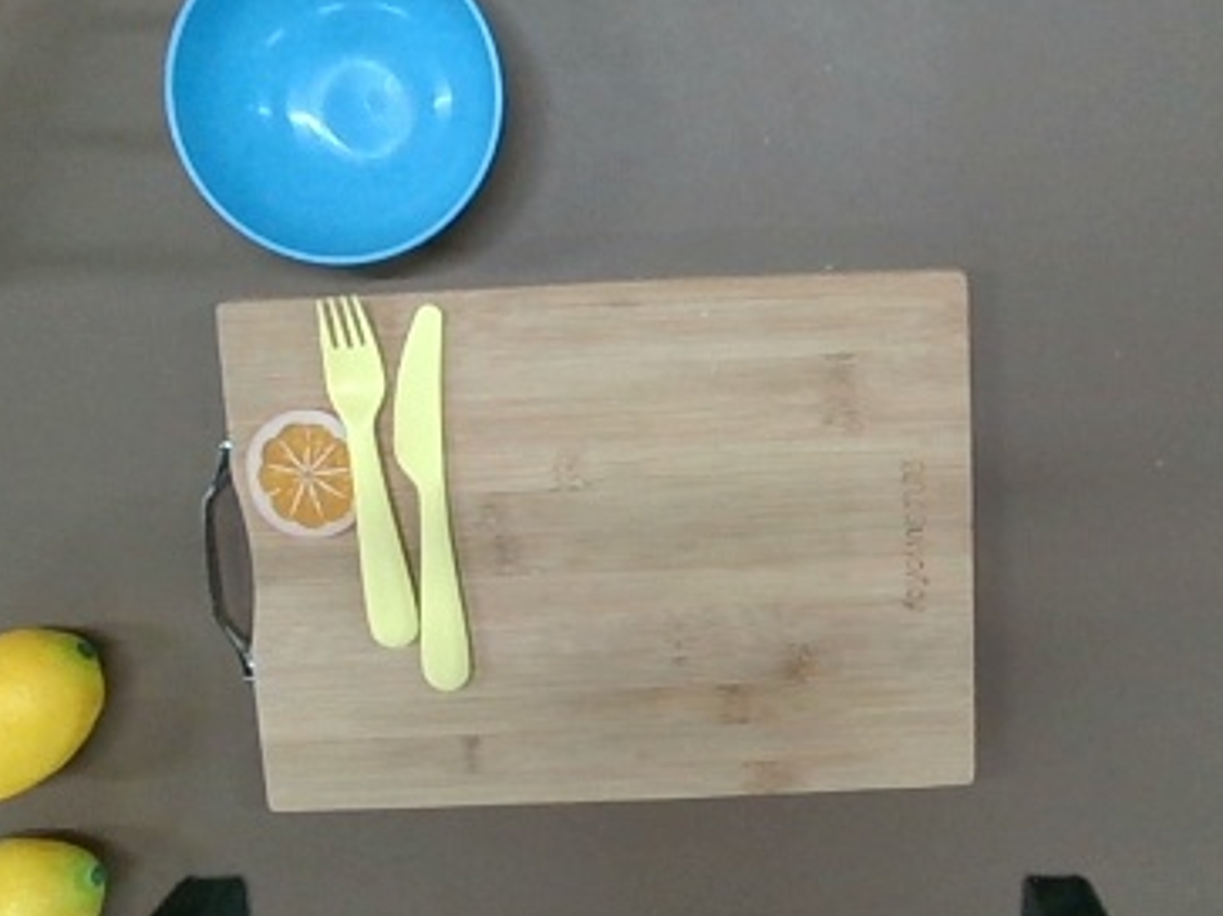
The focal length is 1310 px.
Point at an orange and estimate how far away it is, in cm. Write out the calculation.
Location: (294, 456)
Edge pixels: (299, 412), (299, 533)
Apparent size = 533 − 412 = 121 px
Physical size ≈ 5.4 cm
Distance = focal length × physical size / apparent size = 1310 × 5.4 / 121 = 58.5 cm
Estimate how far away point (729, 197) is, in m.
0.579
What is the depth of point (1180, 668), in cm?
60.9
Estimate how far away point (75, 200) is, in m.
0.577
